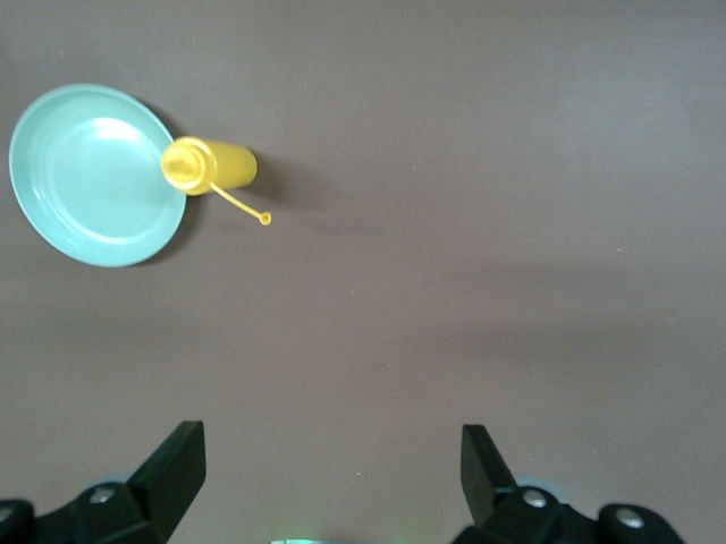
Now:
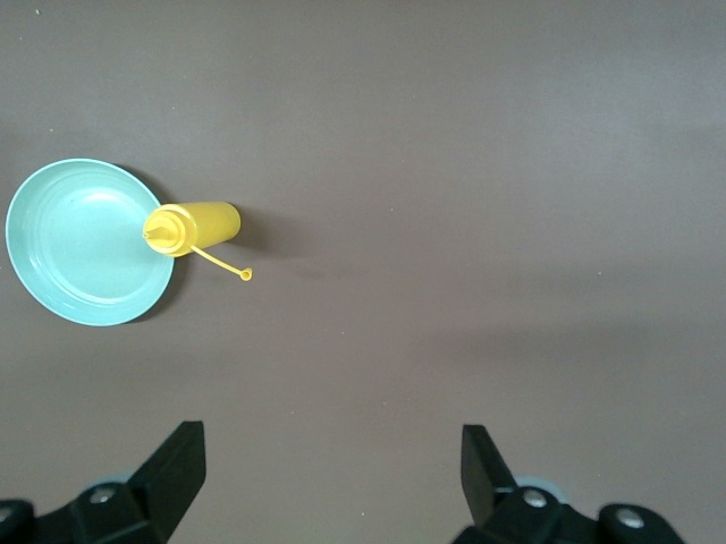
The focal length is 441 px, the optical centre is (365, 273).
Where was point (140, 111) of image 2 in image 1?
[157, 41]
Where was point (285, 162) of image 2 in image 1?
[307, 108]
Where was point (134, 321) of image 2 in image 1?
[140, 264]
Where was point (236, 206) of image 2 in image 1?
[253, 151]
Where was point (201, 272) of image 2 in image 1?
[212, 218]
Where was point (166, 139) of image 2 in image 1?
[183, 74]
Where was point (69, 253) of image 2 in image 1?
[75, 187]
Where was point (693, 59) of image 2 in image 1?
out of view
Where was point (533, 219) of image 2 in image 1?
[558, 189]
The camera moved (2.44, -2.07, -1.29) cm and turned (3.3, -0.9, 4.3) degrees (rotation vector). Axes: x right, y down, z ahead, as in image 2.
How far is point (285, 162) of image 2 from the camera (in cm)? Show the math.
In image 1: (307, 108)
Lens distortion: small
Without the rotation = (307, 108) rotated by (-3.3, 0.9, -4.3) degrees = (304, 141)
Parallax in y = 141 − 162 = -21 px
Pixels from centre = 141 − 273 = -132 px
Depth = (focal length × move down − pixels from centre × move ahead) / parallax = (441 × (-2.07) − (-132) × (-1.29)) / (-21) = (-912.87 − 170.28) / (-21) = -1083.15 / (-21) = 51.6 cm
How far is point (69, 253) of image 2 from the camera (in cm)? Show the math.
In image 1: (75, 187)
Lens distortion: small
Without the rotation = (75, 187) rotated by (-3.3, 0.9, -4.3) degrees = (83, 235)
Parallax in y = 235 − 253 = -18 px
Pixels from centre = 235 − 273 = -38 px
Depth = (focal length × move down − pixels from centre × move ahead) / parallax = (441 × (-2.07) − (-38) × (-1.29)) / (-18) = (-912.87 − 49.02) / (-18) = -961.89 / (-18) = 53.4 cm
